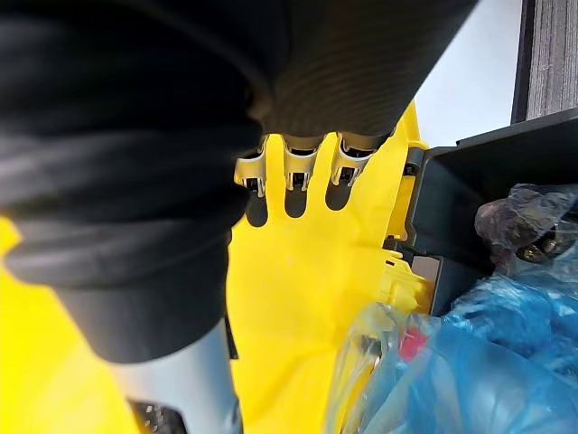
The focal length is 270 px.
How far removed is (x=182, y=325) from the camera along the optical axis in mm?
61

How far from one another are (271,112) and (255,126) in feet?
0.042

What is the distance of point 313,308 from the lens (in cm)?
31.9

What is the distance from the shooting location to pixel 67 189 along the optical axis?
43 millimetres

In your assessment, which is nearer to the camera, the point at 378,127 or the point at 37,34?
the point at 37,34

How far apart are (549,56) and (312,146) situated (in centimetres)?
80.8

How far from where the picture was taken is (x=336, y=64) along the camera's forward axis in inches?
2.40

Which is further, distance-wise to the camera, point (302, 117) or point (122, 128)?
point (302, 117)

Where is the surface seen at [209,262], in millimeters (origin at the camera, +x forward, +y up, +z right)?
(62, -7, -16)

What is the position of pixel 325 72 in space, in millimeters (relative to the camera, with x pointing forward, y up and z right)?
(62, 36, 10)

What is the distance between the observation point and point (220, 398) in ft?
0.242

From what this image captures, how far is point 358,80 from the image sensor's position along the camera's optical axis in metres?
0.067

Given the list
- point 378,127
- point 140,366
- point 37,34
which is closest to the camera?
point 37,34

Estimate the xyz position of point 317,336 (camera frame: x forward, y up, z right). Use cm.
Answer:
(32.1, -12.6, 4.3)

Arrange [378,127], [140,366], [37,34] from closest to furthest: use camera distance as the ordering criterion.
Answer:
[37,34]
[140,366]
[378,127]

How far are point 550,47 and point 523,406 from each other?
79.2 cm

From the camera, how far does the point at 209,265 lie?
62 millimetres

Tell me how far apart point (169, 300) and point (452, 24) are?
0.082 meters

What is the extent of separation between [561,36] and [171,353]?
0.927m

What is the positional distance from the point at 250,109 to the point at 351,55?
0.025 meters

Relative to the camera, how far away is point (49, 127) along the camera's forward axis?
39mm

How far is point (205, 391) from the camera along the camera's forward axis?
0.070 metres

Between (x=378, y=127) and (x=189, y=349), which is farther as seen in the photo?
(x=378, y=127)
